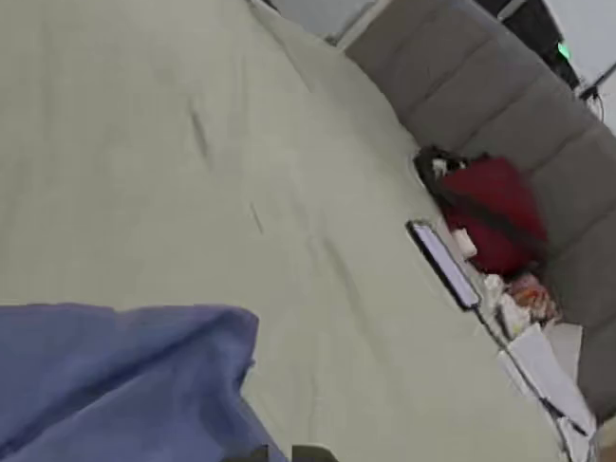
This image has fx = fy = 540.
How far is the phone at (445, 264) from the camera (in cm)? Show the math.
True size: about 16.5 cm
Opposite edges: (415, 220), (475, 308)
Size in pixels = sqrt((475 - 415)^2 + (308 - 220)^2) = 107 px
Distance from the camera = focal length * true size / size in pixels = 540 * 16.5 / 107 = 83.3 cm
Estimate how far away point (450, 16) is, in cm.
122.6
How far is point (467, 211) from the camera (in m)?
0.956
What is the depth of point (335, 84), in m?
1.112
